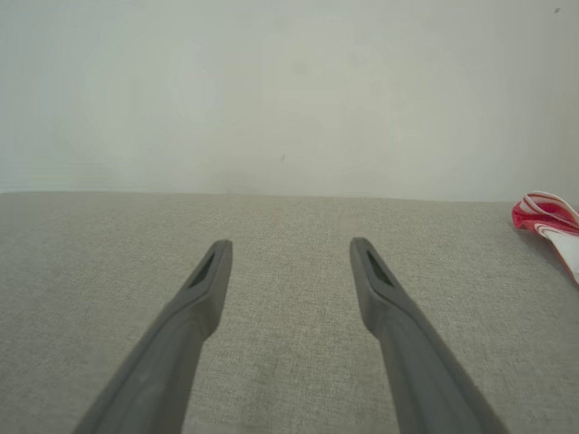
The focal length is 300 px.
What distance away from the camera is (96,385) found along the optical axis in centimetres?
15.8

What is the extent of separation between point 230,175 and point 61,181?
0.436m

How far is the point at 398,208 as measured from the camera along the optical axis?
32.5 centimetres

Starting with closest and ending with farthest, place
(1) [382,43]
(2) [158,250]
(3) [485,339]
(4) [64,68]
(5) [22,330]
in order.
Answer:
(3) [485,339]
(5) [22,330]
(2) [158,250]
(1) [382,43]
(4) [64,68]

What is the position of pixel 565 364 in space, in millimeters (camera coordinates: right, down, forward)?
(149, 79, 144)

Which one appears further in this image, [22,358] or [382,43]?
[382,43]

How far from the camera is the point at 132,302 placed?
0.214 m

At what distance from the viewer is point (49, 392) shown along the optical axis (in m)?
0.157

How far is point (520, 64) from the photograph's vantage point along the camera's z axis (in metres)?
0.402

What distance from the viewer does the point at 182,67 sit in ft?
1.724

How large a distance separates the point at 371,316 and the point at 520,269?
0.654 feet

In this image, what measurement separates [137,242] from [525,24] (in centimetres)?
54.3

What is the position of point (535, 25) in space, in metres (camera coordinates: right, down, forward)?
(0.323, -0.254, 0.380)

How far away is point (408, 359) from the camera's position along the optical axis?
0.067 m

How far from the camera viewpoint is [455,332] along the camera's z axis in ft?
0.551

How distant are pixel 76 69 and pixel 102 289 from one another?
1.793ft

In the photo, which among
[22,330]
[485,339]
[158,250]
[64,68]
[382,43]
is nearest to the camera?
[485,339]

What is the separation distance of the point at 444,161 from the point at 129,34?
0.566 m

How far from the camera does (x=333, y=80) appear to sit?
474 mm

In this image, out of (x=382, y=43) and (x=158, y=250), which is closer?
(x=158, y=250)

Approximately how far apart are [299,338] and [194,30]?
1.689 feet

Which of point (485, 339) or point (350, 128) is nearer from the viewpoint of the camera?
point (485, 339)

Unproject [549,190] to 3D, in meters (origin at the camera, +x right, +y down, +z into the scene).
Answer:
(0.417, -0.044, 0.453)
